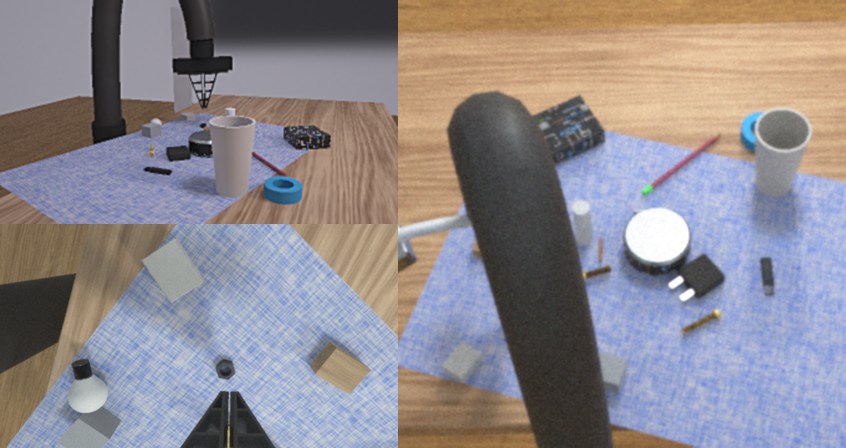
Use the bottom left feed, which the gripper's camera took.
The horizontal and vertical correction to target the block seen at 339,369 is 3.8 inches to the right and 0.2 inches up.
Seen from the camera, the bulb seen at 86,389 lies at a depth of 8.3 inches.
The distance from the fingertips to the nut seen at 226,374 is 1.9 inches.
